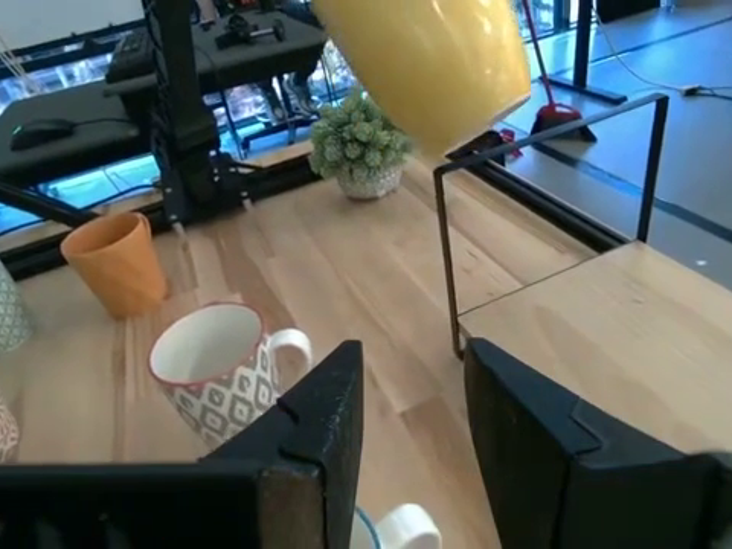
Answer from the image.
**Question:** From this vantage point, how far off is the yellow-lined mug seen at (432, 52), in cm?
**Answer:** Depth: 22.0 cm.

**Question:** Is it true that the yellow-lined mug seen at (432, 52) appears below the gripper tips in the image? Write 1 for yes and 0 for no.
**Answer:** 0.

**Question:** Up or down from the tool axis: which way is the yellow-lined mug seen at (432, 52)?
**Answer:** Move up.

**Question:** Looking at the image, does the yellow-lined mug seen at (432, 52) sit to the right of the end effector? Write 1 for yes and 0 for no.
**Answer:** 1

